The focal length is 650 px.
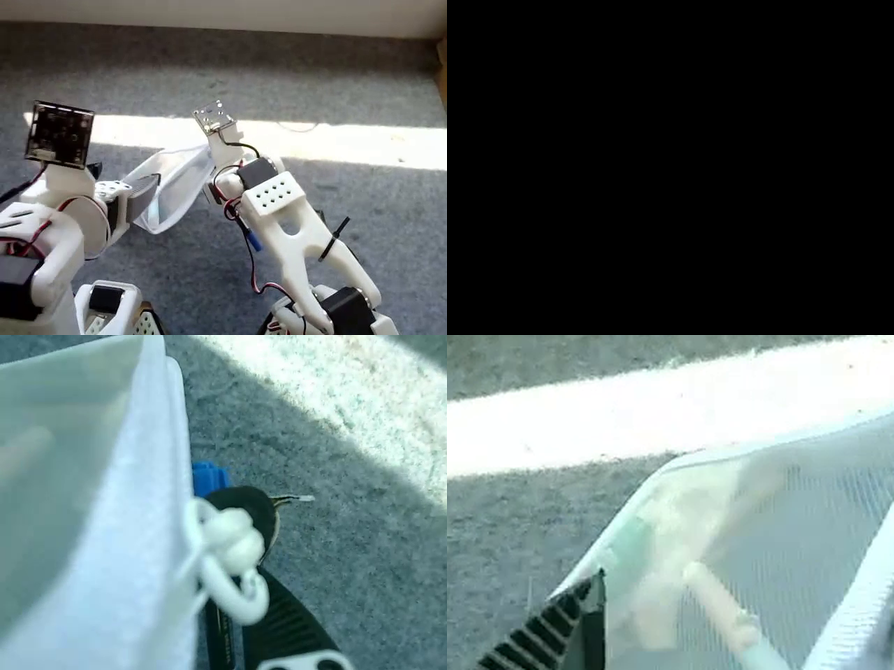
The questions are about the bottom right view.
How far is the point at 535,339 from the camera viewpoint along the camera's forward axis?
40.0cm

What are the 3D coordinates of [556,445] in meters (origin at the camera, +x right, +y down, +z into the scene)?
(-0.065, -0.033, 0.370)

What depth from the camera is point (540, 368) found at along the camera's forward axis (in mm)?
391

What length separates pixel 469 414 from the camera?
0.382 m

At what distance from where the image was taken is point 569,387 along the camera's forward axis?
384 mm

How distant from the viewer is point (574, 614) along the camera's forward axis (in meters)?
0.122

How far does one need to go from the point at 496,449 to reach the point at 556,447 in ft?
0.118

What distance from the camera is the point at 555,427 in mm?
374

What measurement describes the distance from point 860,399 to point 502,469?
20.5cm

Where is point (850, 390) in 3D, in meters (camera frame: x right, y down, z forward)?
(0.100, -0.063, 0.369)

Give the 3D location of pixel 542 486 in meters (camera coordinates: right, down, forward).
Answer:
(-0.072, -0.009, 0.360)

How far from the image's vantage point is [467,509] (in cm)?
35.8

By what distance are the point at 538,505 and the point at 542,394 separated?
7.2 centimetres

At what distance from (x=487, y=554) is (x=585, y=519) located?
56 millimetres

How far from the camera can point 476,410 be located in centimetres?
38.3

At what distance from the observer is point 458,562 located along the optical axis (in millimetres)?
346
